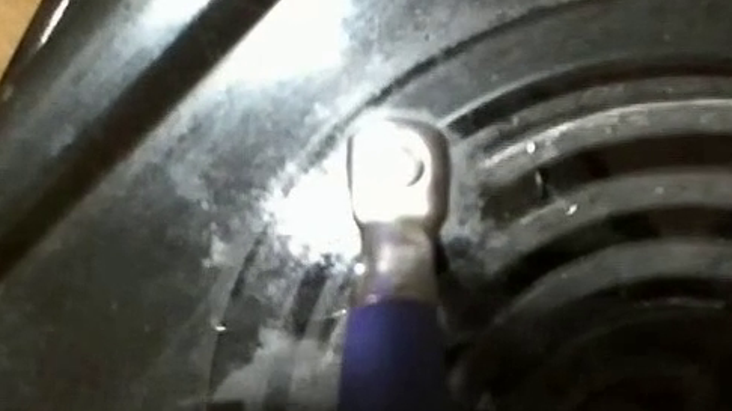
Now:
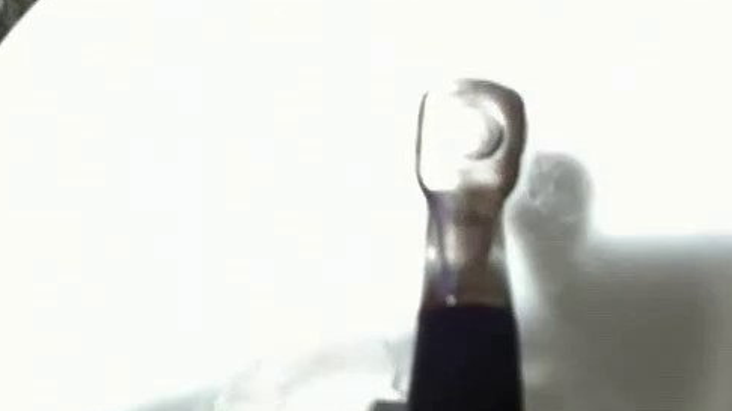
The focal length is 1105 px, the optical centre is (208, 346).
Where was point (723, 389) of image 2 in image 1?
out of view
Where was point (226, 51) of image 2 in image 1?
out of view
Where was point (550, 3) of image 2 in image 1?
out of view
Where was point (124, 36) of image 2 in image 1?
out of view
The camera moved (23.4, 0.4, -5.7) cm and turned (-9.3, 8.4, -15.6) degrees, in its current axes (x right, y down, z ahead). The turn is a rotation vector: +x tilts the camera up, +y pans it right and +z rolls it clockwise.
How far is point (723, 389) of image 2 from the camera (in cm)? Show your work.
In image 1: out of view, so can't triangulate
Depth by eye ≈ 25.3 cm
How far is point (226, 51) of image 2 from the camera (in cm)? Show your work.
In image 1: out of view, so can't triangulate
Depth by eye ≈ 24.0 cm
